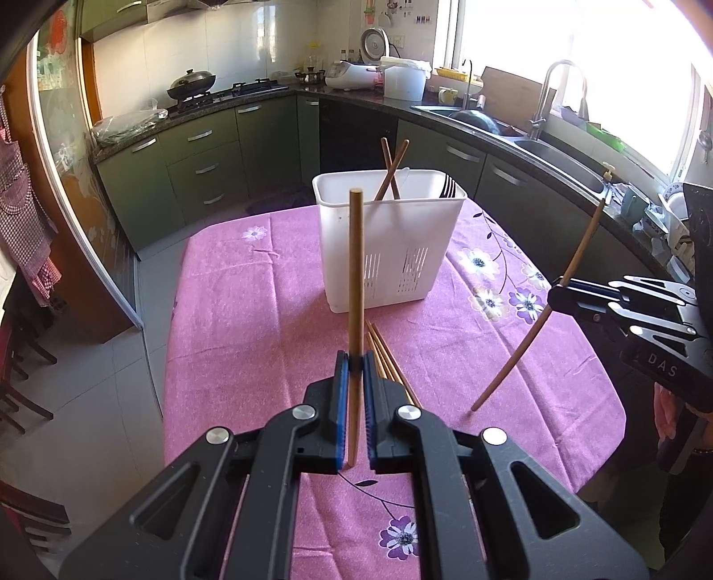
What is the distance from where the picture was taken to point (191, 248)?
41.4 cm

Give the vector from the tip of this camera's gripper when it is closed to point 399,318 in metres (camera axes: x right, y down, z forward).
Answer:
(0.056, -0.002, 0.206)

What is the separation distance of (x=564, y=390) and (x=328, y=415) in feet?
1.142

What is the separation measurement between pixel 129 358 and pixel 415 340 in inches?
53.88

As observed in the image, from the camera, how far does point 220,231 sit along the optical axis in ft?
1.462

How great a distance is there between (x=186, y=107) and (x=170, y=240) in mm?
875

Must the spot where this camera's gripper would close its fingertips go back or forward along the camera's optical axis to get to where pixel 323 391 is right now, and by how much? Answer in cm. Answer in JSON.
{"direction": "back", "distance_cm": 3.6}

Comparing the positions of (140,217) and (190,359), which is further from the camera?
(140,217)

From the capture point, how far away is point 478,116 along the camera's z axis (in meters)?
0.839

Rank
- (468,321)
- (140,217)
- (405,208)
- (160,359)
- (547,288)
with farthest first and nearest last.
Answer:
(140,217) > (160,359) > (547,288) > (468,321) > (405,208)

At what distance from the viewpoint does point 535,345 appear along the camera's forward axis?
310mm

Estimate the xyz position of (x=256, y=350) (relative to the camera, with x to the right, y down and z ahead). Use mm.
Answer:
(-112, 67, 299)

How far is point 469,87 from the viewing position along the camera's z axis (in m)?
0.954

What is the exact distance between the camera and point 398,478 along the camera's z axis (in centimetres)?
21.2

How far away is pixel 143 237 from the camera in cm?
133.5

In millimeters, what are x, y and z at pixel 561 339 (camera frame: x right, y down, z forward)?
(304, 70, 314)

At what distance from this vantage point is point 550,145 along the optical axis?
82.4cm

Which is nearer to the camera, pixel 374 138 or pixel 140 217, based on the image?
pixel 374 138

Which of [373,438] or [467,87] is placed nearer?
[373,438]

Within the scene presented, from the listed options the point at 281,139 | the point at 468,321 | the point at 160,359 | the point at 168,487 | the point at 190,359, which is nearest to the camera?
the point at 168,487

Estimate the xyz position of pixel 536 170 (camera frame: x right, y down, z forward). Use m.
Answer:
(0.505, -0.337, 0.579)

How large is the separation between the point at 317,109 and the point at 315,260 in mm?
1314

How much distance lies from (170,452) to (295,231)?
0.375 meters

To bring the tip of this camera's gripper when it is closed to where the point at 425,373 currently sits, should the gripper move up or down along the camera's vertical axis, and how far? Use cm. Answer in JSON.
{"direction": "down", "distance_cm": 5.5}

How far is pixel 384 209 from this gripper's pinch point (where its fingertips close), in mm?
146

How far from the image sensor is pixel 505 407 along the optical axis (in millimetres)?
257

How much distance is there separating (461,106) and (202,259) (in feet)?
4.379
